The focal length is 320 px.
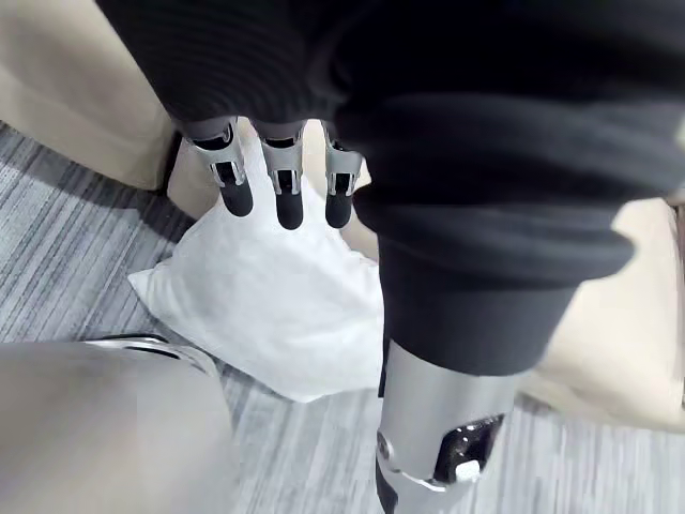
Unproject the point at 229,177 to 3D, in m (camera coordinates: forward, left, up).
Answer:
(0.147, 0.055, 0.041)

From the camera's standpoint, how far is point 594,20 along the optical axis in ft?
0.143

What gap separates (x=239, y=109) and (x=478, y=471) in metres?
0.112

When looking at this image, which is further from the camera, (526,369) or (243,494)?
(243,494)

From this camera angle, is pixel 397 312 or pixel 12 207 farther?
pixel 12 207

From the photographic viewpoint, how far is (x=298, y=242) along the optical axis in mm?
365

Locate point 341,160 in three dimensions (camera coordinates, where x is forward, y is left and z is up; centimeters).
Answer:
(14.8, 0.4, 4.9)

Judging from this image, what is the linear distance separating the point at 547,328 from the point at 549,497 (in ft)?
4.042

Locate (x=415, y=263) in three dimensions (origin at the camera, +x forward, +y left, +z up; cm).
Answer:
(6.2, -1.2, 0.1)

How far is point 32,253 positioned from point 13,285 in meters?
0.049

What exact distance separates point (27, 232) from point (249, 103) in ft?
1.851

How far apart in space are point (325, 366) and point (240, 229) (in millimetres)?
260

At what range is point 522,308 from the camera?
0.188ft

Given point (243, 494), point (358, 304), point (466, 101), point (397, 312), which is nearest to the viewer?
point (466, 101)

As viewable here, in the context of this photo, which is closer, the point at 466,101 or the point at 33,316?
the point at 466,101

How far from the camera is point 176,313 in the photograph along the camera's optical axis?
1.606ft

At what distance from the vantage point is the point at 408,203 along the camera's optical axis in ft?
0.191

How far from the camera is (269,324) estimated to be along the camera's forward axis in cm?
45.1

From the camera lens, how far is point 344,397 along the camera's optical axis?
0.673 m

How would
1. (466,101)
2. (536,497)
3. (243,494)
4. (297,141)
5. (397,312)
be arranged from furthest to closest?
1. (536,497)
2. (243,494)
3. (297,141)
4. (397,312)
5. (466,101)

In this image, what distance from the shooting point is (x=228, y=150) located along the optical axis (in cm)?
13.2

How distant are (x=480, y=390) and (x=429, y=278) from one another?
2.5 cm

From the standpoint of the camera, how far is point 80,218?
1.609 feet
